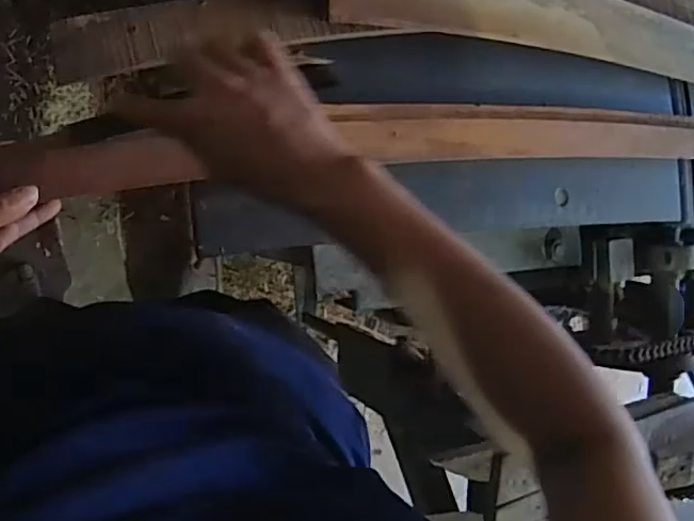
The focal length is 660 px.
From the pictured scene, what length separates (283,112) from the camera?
1.260 feet

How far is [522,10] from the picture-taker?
53.8 centimetres

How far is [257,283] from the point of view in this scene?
1.28 m

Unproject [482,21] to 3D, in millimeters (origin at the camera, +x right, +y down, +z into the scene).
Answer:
(123, -202, 528)

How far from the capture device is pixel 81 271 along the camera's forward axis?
1159 millimetres

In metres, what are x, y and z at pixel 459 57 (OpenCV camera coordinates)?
(0.107, -0.180, 0.561)

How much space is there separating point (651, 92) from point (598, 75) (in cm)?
9.0

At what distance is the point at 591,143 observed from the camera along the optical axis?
0.60 meters

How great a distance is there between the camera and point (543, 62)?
601mm

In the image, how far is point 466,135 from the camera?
542 mm

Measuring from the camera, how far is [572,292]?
760mm

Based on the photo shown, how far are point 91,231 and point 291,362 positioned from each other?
2.887ft

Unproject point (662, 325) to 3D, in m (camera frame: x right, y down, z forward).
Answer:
(0.450, 0.071, 0.847)

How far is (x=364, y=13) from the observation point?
48.1 cm

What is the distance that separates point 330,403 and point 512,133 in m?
0.30
